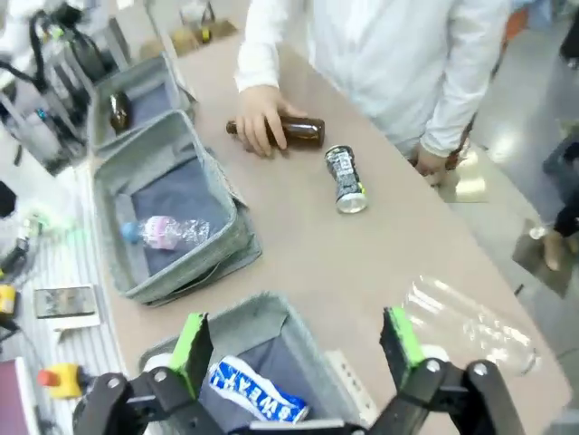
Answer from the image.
### From this vantage point, how far off is the spot at <394, 337>? I need it in millimetres.
121 mm

### From this vantage point, how far off is the spot at <251, 283>? I need it in millimetres.
496 mm

### From this vantage point, how far off is the spot at <534, 184>? I need it in millimetres.
1463 mm

### From this vantage point, how far off is the spot at <21, 149>? I need it in millimetres.
633 mm

